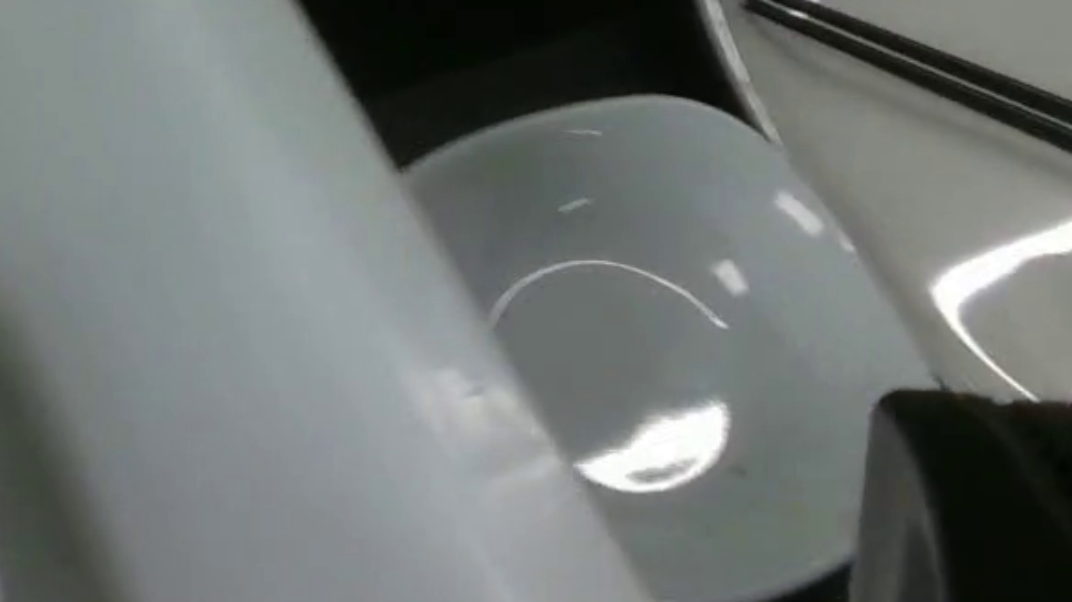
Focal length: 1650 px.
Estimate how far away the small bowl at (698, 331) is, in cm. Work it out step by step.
Physical span ~ 12.5 cm
Edges: (567, 107), (835, 566)
Span in pixels = sqrt((835 - 567)**2 + (566 - 107)**2) = 532 px
Depth = focal length * physical span / span in pixels = 1650 * 12.5 / 532 = 38.8 cm
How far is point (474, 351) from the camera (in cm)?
23.9
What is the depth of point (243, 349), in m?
0.27
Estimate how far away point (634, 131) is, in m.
0.42
